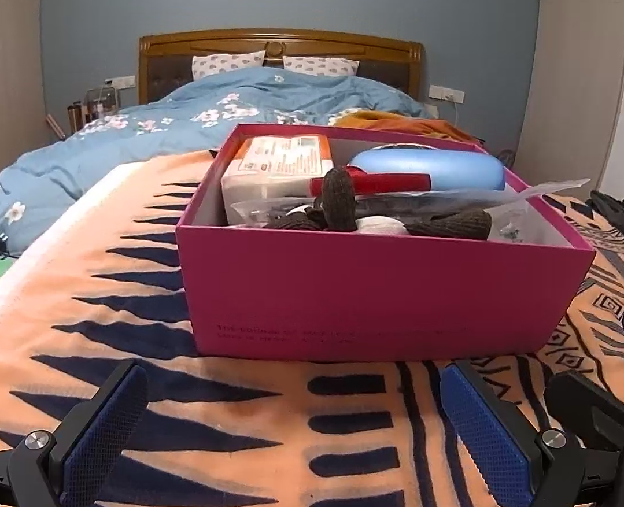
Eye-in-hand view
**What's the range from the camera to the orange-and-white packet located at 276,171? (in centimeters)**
Approximately 28.9 cm

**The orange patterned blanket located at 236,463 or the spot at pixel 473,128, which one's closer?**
The orange patterned blanket located at 236,463

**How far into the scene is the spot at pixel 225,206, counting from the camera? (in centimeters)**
Approximately 29.3 cm

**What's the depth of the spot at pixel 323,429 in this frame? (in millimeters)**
Approximately 200 mm

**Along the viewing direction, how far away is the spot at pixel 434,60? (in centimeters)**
Approximately 196.0 cm

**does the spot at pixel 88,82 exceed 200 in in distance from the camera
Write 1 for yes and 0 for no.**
0

